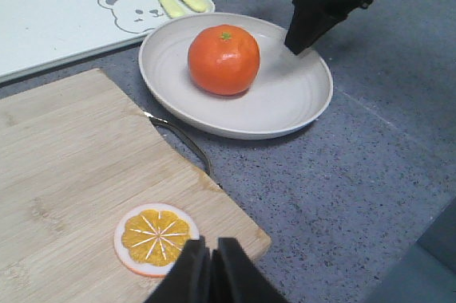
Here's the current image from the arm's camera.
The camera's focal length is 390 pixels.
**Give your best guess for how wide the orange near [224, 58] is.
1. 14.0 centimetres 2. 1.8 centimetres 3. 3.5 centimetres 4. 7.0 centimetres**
4

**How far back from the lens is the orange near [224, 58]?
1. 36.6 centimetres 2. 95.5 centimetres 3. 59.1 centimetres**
1

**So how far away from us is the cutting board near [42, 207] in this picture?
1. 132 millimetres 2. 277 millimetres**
2

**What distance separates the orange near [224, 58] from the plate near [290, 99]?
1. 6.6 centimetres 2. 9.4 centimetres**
2

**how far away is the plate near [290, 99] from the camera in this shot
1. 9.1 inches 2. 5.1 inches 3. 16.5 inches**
3

